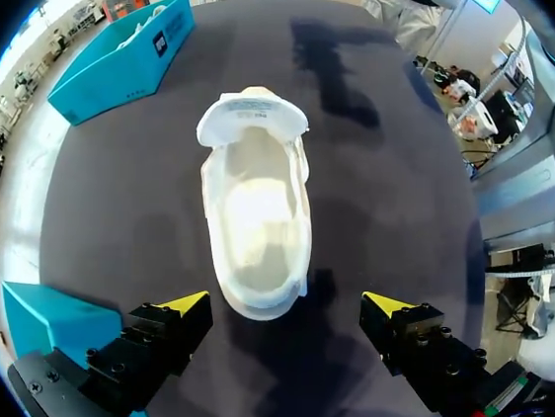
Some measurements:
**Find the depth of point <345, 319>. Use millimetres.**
227 millimetres.

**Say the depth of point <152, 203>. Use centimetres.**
26.6 centimetres.

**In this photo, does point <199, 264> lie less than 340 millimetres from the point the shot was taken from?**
Yep.

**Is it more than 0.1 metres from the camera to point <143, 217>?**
Yep.

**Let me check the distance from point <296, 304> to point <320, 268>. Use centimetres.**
5.4 centimetres.

